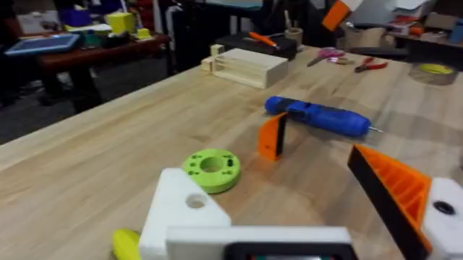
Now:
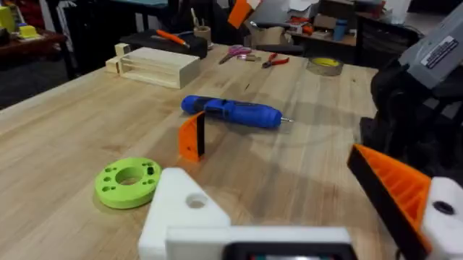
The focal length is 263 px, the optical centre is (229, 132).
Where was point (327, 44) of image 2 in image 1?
[440, 47]
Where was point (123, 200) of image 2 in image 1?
[204, 185]
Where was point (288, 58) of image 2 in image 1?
[386, 62]
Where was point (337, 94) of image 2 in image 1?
[445, 106]
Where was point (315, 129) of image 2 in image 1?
[409, 143]
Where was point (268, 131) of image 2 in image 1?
[353, 139]
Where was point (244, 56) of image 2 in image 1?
[335, 59]
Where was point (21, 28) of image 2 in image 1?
[138, 30]
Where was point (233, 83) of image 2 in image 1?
[320, 86]
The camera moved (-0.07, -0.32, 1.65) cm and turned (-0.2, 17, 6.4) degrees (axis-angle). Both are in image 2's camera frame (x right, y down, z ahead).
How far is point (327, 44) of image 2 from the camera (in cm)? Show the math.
In image 1: (440, 47)
Lens distortion: small
Corrected for the turn = (440, 47) rotated by (0.2, -17, -6.4) degrees = (326, 44)
Parallax in x = 326 - 327 = -1 px, too small to triangulate
Depth ~ 222.1 cm
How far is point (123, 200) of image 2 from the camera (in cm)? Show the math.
In image 1: (204, 185)
Lens distortion: small
Corrected for the turn = (204, 185) rotated by (0.2, -17, -6.4) degrees = (127, 195)
Parallax in y = 195 - 200 = -5 px, too small to triangulate
Depth ~ 33.3 cm
